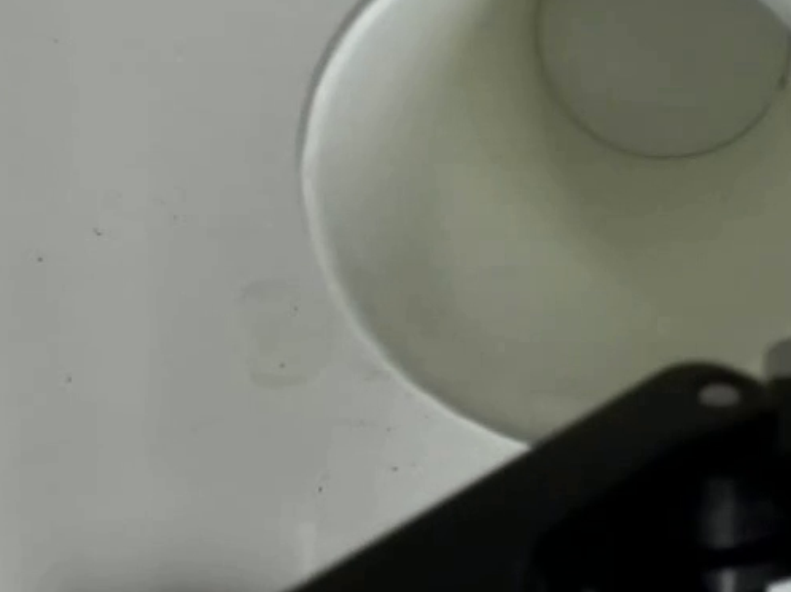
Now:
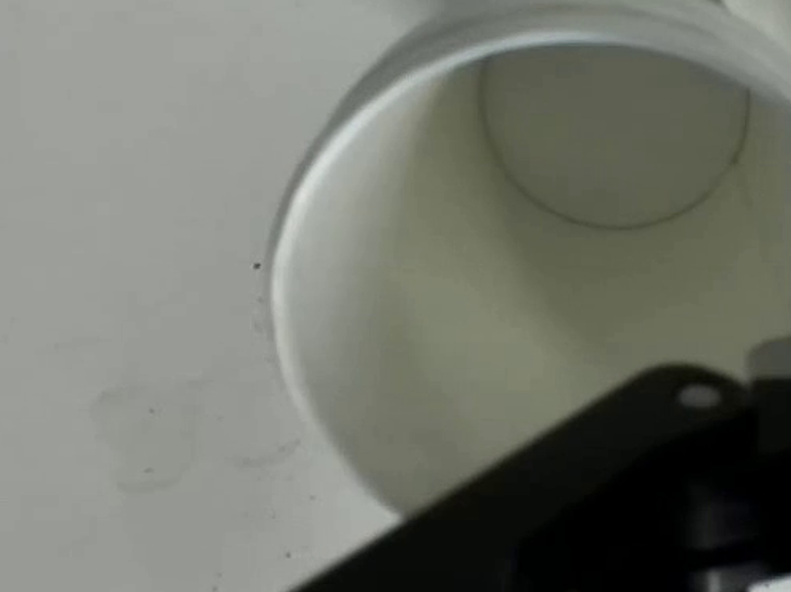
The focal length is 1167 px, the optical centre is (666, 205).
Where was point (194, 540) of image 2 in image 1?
[310, 441]
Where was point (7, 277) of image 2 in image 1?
[186, 160]
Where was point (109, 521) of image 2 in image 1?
[234, 409]
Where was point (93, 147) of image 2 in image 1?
[289, 48]
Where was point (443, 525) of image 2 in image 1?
on the gripper
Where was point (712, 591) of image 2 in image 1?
on the gripper
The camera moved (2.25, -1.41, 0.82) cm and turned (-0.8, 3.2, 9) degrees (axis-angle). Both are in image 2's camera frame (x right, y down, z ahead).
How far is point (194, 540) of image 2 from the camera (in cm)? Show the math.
Match in image 1: (310, 441)
Lens distortion: small
Without the rotation = (310, 441) rotated by (0.8, -3.2, -9) degrees = (280, 487)
Disparity in x = 280 - 194 = 86 px
Pixels from centre = 280 - 666 = -386 px
Depth = (focal length * move right - pixels from centre * move ahead) / disparity = (1167 * 2.25 - (-386) * 0.82) / 86 = (2625.75 - (-316.52)) / 86 = 2942.27 / 86 = 34.2 cm
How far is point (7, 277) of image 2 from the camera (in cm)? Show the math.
Match in image 1: (186, 160)
Lens distortion: small
Without the rotation = (186, 160) rotated by (0.8, -3.2, -9) degrees = (106, 225)
Disparity in x = 106 - 7 = 99 px
Pixels from centre = 106 - 666 = -560 px
Depth = (focal length * move right - pixels from centre * move ahead) / disparity = (1167 * 2.25 - (-560) * 0.82) / 99 = (2625.75 - (-459.2)) / 99 = 3084.95 / 99 = 31.2 cm
